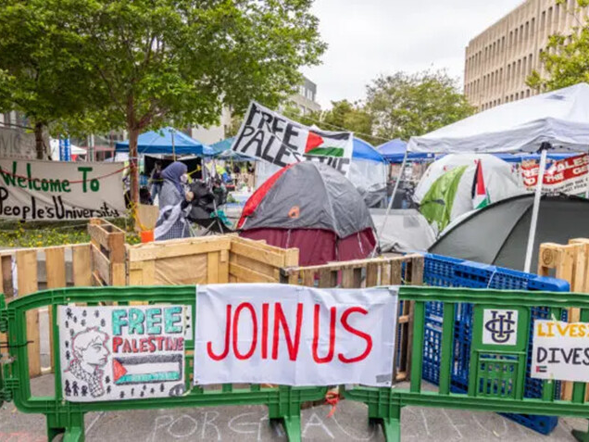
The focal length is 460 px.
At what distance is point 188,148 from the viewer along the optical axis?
16259 mm

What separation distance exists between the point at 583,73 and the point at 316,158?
45.8 ft

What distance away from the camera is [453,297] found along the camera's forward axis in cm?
334

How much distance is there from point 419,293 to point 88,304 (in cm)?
241

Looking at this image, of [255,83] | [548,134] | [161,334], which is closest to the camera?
[161,334]

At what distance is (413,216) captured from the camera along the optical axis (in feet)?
33.9

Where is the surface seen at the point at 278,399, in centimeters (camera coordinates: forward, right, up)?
(344, -12, -133)

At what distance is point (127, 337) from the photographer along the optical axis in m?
3.13

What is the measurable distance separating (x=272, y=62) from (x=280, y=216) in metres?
5.36

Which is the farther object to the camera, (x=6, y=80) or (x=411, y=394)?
(x=6, y=80)

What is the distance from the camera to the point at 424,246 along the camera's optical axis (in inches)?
372

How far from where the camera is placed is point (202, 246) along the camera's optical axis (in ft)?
14.1

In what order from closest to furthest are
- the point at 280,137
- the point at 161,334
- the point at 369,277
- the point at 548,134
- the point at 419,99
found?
the point at 161,334 → the point at 369,277 → the point at 548,134 → the point at 280,137 → the point at 419,99

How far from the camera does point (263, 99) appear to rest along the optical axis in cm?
1141

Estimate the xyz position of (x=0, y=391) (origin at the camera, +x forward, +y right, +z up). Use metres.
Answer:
(3.14, -2.00, -1.16)

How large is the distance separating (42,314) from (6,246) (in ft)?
13.0

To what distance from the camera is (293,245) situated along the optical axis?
21.5ft

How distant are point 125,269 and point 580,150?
722 centimetres

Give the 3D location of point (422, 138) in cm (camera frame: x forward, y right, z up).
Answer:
(707, 196, 126)

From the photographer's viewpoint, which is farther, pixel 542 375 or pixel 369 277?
pixel 369 277

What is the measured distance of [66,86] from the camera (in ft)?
32.5

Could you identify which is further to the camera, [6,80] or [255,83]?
[255,83]

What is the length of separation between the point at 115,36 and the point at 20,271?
7.11 m
